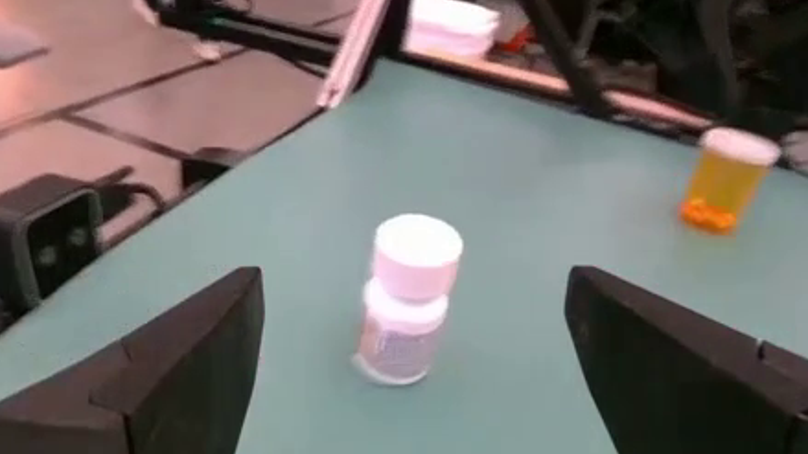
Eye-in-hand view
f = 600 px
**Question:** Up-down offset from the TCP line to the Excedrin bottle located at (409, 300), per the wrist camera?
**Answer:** Down by 6.9cm

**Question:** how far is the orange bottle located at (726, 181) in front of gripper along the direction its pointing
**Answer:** 29.0cm

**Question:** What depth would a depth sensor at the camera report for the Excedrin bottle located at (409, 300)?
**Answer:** 23.6cm

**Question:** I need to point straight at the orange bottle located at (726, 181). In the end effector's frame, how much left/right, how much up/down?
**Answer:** Right by 24.5cm / down by 8.5cm

